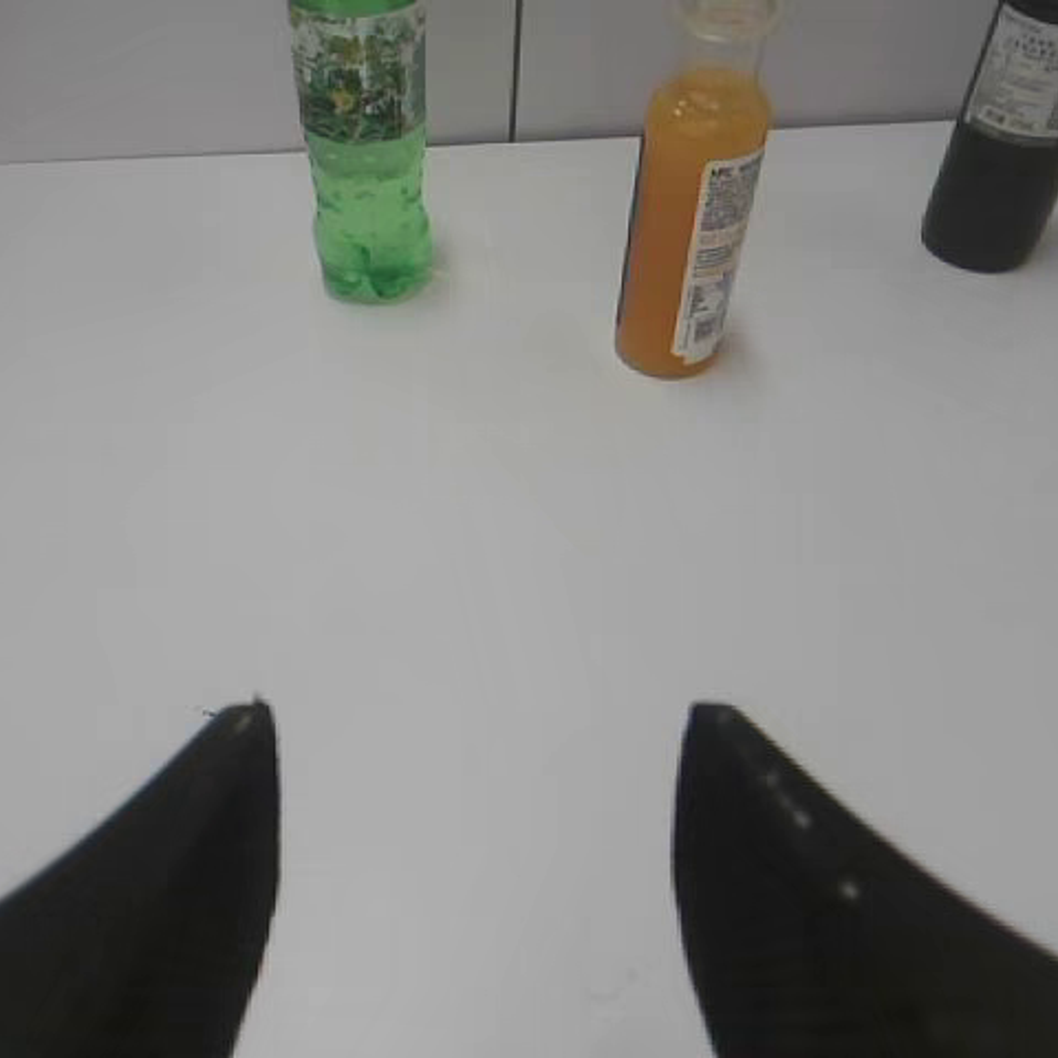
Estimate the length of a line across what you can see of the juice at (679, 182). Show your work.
True span ~ 4.8 cm
Edge pixels: (637, 173), (751, 198)
Span in pixels = sqrt((751 - 637)**2 + (198 - 173)**2) = 117 px
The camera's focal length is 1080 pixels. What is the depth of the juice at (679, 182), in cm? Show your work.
Depth = focal length * true span / span in pixels = 1080 * 4.8 / 117 = 44.3 cm
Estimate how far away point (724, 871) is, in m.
0.101
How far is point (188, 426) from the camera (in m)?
0.487
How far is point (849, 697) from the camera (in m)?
0.394
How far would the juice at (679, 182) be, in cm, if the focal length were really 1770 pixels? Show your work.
Depth = focal length * true span / span in pixels = 1770 * 4.8 / 117 = 72.6 cm
